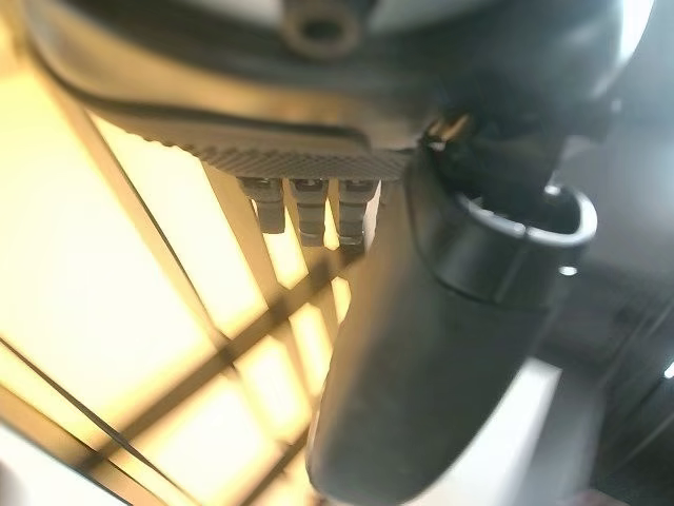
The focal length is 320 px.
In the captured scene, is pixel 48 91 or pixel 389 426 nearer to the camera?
pixel 389 426

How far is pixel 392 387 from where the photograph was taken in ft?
0.250

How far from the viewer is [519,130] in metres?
0.049

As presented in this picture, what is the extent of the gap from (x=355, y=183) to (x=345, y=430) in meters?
0.079

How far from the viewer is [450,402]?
2.90 inches

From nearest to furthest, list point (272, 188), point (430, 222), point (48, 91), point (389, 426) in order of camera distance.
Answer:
point (430, 222)
point (389, 426)
point (272, 188)
point (48, 91)

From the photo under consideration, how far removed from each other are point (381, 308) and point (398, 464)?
0.056 m

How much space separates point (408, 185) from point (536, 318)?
3.3 centimetres

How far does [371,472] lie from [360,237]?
8.9cm

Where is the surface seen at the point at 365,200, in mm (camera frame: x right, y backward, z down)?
(6, -129, -27)

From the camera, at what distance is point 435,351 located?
6.5cm

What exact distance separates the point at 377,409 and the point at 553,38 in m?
0.081

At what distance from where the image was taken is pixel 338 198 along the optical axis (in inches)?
5.42

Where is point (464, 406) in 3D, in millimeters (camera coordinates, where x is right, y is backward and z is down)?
(26, -74, 32)

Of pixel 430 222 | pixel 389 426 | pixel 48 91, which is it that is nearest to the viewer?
pixel 430 222

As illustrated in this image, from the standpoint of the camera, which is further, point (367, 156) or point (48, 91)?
point (48, 91)

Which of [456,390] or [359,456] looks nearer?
[456,390]

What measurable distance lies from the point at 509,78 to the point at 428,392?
0.062 meters

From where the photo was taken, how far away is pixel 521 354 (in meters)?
0.063

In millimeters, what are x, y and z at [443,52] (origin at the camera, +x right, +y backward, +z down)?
(12, -43, -29)

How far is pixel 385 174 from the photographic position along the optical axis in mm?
80

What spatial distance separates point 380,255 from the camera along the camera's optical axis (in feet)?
0.212

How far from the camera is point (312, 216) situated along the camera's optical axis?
146 mm
